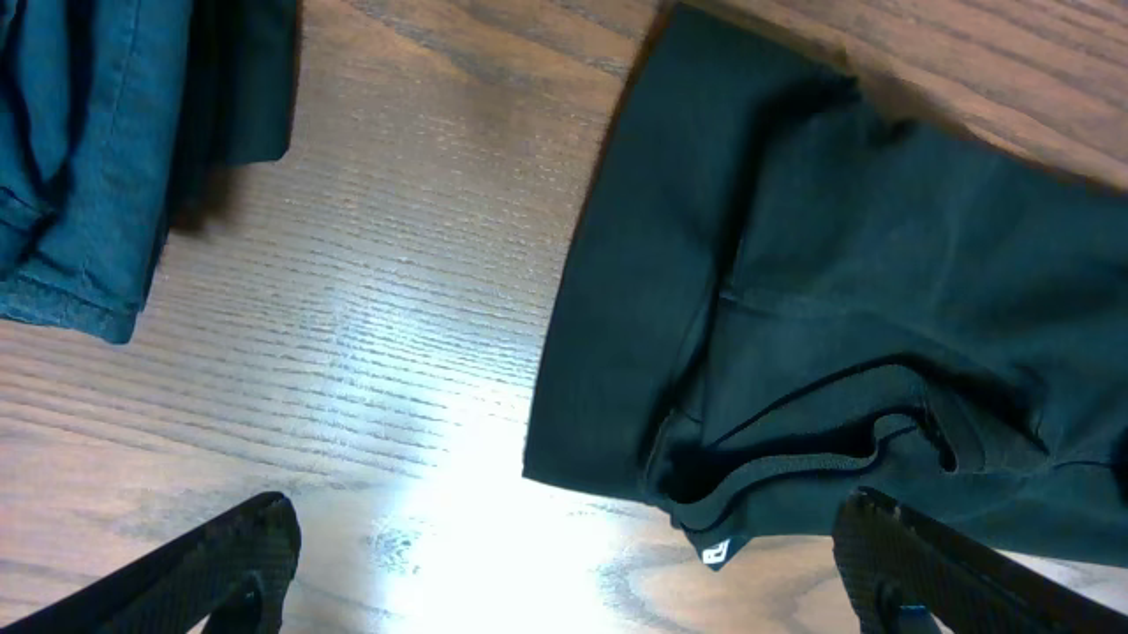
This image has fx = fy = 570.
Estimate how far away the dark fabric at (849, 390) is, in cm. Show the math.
Real size: about 19.1 cm
Opposite edges: (787, 532), (961, 139)
Size in the image = sqrt((961 - 787)^2 + (532 - 139)^2) = 430 px
Depth = focal length * real size / size in the image = 570 * 19.1 / 430 = 25.3 cm
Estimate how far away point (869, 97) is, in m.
0.238
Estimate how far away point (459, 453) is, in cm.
26.4
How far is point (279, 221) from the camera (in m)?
0.227
